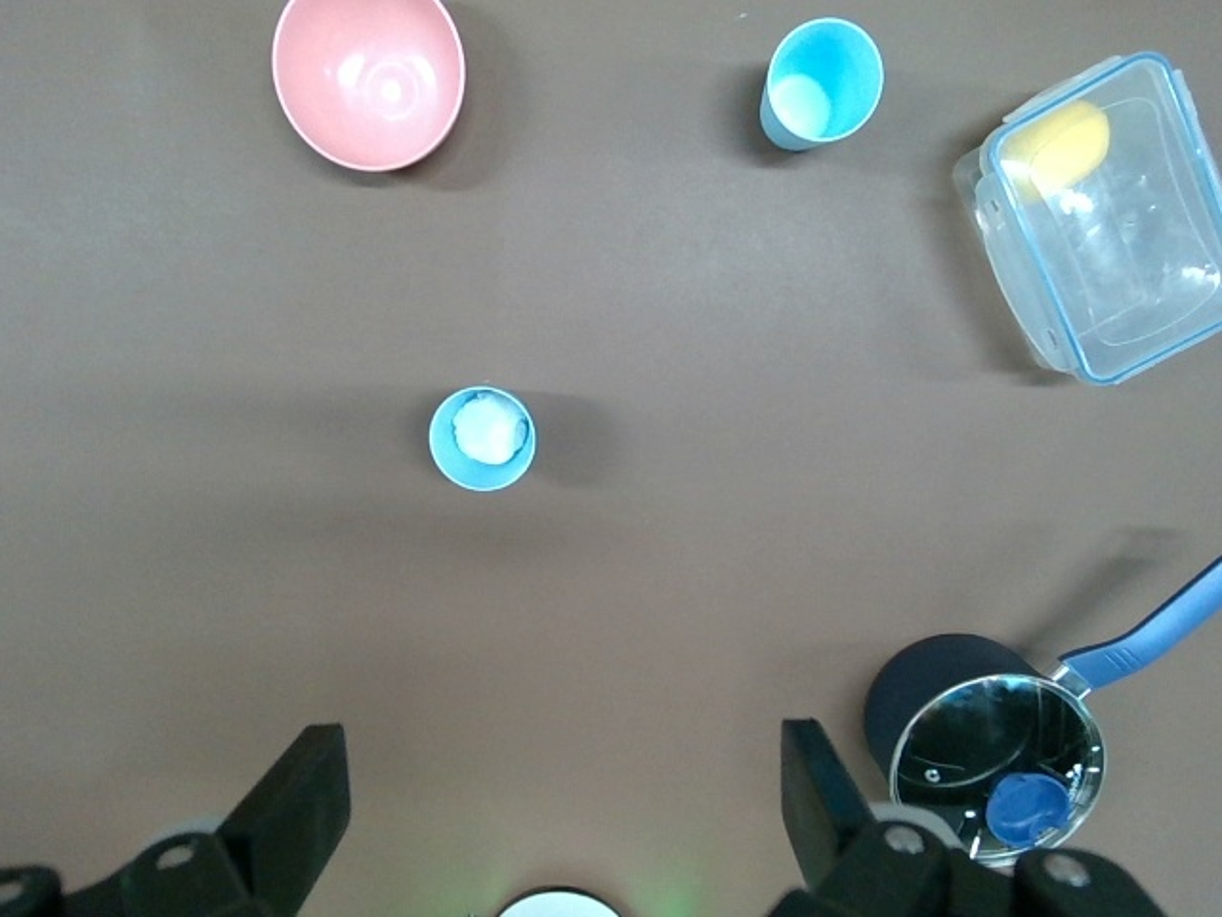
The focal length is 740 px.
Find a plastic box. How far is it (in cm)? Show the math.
Position in the image: (1106, 213)
Edges: (1050, 89), (1168, 356)
Size in the image = √((1168 − 1050)² + (356 − 89)²) = 292 px
True size ≈ 21.0 cm
Distance from the camera = focal length × true size / size in the image = 740 × 21.0 / 292 = 53.2 cm
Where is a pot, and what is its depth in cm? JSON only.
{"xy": [976, 746], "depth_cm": 59.3}
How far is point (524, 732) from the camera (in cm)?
67.4
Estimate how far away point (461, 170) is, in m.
0.572
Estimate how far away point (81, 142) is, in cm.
56.8
